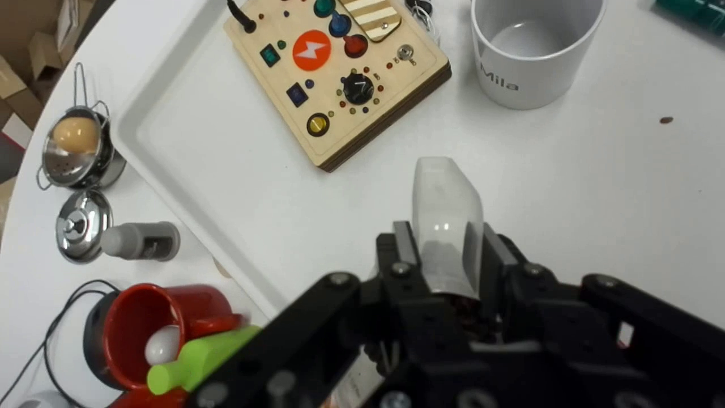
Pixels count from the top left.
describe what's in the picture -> A black gripper holds a whitish translucent object over a white table with a wooden switch board on a white tray, a white cup, a red mug-like container, a small metal colander and a lid.
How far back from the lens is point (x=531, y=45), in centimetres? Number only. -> 36.3
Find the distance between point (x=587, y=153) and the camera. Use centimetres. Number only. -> 34.3
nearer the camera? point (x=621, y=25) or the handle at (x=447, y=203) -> handle at (x=447, y=203)
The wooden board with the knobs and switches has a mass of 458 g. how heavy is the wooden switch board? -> The wooden switch board has a mass of 458 g.
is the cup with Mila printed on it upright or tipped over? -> Upright
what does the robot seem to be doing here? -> It seems to be moving a whitish, translucent object held in its gripper over the table.
